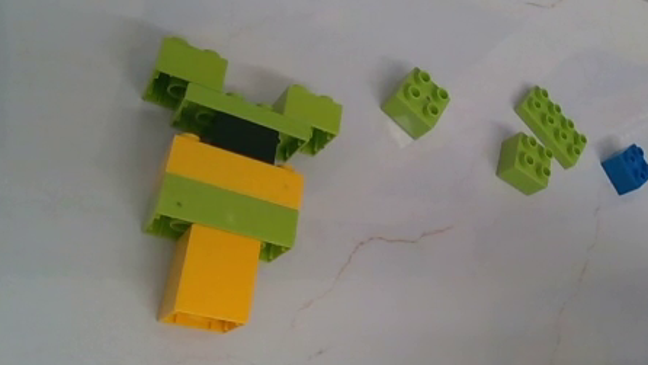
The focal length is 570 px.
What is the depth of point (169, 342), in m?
0.252
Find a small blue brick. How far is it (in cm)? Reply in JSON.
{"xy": [628, 170], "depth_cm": 46.0}
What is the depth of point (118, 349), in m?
0.240
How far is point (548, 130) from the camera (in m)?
0.431
